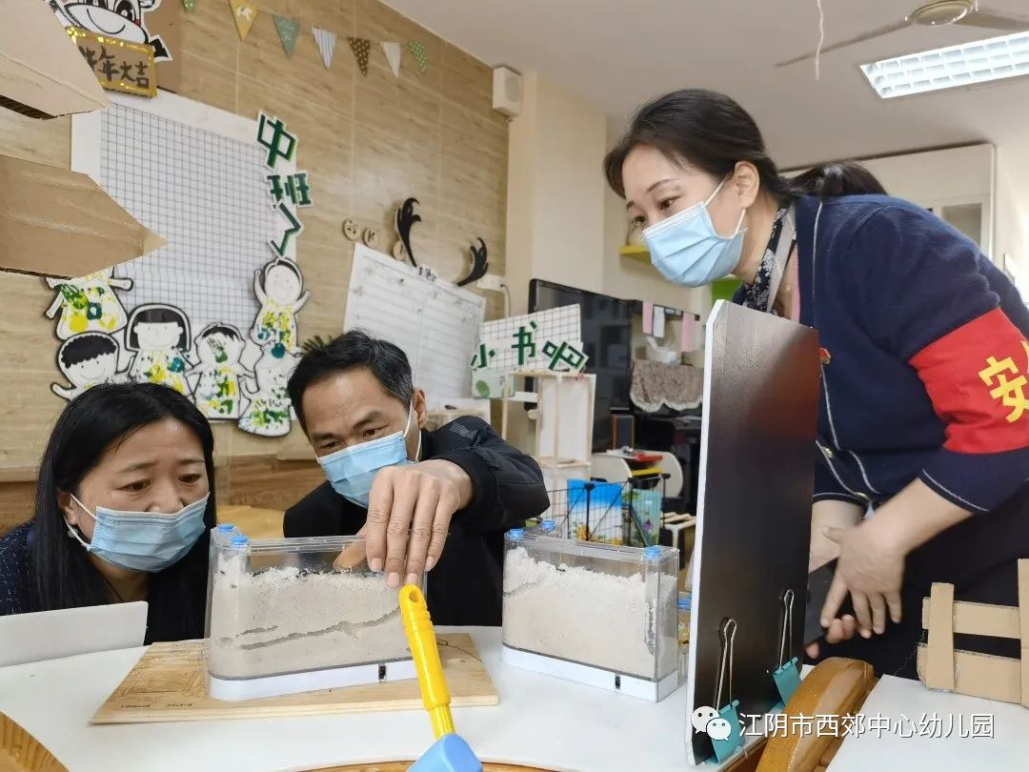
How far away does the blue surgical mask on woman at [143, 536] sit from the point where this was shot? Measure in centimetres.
116.6 centimetres
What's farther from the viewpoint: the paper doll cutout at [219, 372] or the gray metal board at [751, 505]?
The paper doll cutout
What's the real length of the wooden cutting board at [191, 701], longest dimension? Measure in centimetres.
31.1 centimetres
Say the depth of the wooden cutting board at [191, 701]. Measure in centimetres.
81.5 centimetres
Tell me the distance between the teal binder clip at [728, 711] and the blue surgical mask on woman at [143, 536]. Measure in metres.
0.713 metres
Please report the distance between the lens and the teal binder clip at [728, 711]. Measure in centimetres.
75.7 centimetres
